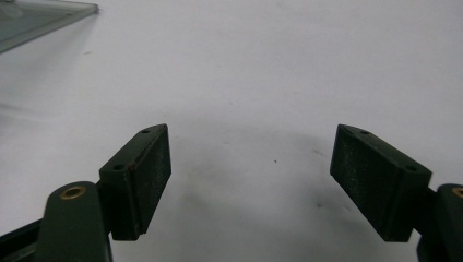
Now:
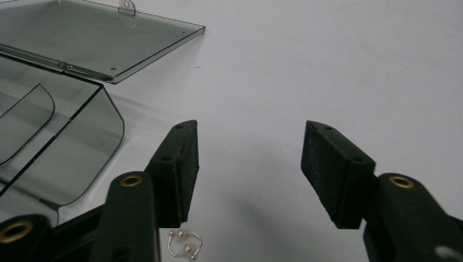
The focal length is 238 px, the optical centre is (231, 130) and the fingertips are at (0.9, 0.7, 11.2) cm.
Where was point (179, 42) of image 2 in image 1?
[56, 22]
